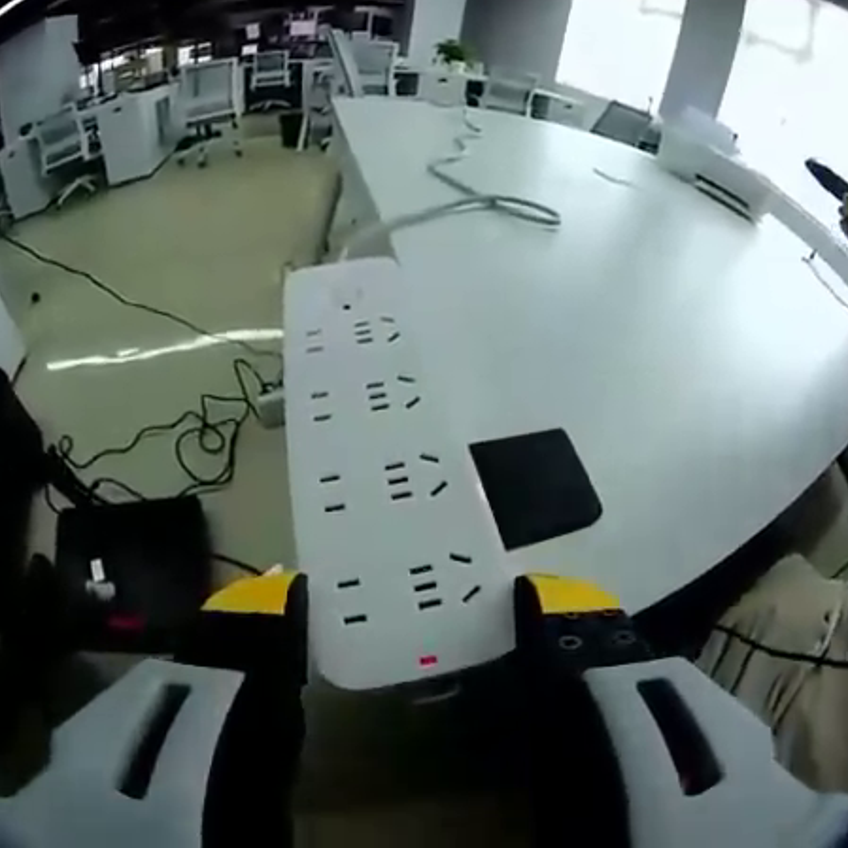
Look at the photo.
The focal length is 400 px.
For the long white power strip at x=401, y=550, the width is 70 millimetres.
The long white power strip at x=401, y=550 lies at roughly 132 millimetres from the camera.
